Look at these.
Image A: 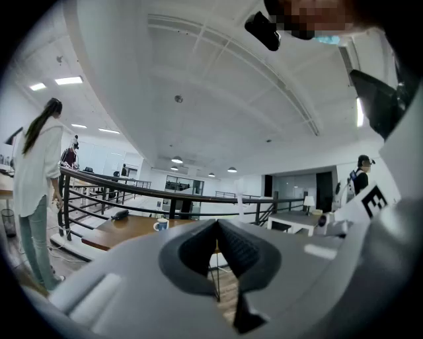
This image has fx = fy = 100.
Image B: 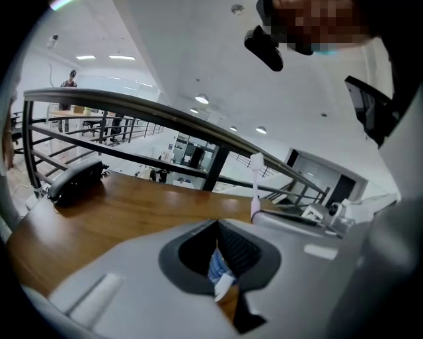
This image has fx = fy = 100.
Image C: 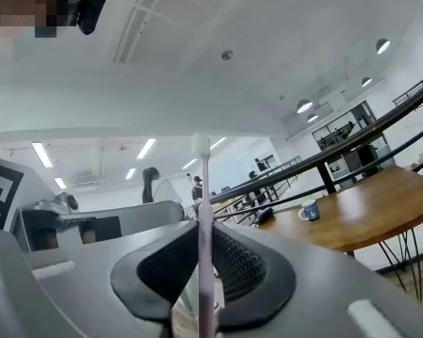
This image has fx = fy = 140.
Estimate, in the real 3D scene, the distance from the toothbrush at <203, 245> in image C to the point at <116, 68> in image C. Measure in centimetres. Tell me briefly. Just about 253 centimetres.
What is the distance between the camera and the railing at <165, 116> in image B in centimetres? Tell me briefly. 31 centimetres from the camera.
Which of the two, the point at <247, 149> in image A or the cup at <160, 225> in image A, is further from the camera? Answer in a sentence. The farther one is the point at <247, 149> in image A.
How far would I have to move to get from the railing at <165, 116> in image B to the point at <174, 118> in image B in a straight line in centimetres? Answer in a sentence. It comes to 3 centimetres.
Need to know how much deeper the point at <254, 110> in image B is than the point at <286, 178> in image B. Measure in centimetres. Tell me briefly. About 53 centimetres.
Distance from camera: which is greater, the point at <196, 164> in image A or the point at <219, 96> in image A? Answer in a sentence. I'd go with the point at <196, 164> in image A.
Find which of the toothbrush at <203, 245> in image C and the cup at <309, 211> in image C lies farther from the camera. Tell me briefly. Farther: the cup
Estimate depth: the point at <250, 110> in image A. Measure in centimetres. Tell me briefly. 252 centimetres from the camera.
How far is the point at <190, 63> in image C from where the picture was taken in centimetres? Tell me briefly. Estimated at 215 centimetres.
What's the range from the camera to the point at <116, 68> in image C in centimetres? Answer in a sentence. It's 155 centimetres away.
